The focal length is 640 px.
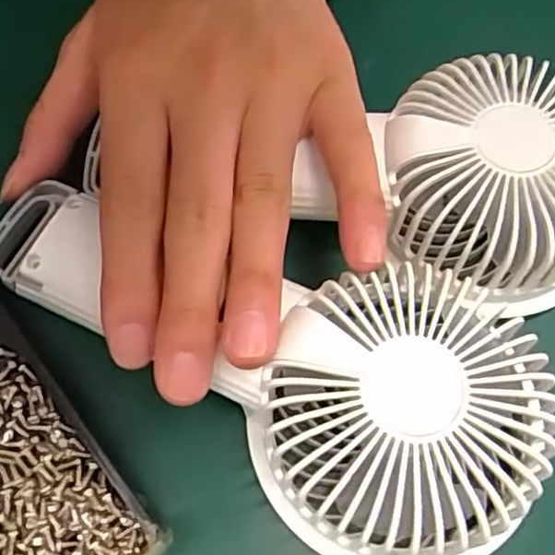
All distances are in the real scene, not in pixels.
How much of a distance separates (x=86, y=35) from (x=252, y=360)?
13.5 cm

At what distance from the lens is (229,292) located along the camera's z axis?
7.09 inches

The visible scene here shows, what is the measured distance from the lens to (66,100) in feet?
0.721

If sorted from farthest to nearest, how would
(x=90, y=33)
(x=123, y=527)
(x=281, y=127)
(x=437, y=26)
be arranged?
(x=437, y=26)
(x=90, y=33)
(x=281, y=127)
(x=123, y=527)

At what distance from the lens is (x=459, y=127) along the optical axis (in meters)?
0.206

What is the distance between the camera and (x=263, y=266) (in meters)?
0.178

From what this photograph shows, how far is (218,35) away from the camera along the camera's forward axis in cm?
19.6

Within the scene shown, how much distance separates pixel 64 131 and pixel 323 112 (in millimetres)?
90

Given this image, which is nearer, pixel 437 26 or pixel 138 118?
pixel 138 118

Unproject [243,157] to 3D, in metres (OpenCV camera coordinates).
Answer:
(-0.010, -0.036, 0.192)

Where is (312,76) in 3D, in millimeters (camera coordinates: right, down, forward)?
(11, -64, 203)

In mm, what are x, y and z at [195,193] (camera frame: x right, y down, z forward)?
(-23, -24, 179)

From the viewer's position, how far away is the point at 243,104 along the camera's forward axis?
7.65 inches

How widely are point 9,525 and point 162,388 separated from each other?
57 mm

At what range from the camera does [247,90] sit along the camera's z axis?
194 mm

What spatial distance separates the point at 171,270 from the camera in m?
0.179

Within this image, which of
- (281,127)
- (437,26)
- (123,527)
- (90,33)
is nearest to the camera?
(123,527)

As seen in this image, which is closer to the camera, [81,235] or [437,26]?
[81,235]

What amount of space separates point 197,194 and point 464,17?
496 mm

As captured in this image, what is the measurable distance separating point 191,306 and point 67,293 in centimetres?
4.7

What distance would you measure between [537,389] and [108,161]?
139mm

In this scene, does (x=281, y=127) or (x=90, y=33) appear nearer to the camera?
(x=281, y=127)

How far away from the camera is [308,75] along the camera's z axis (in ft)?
0.663
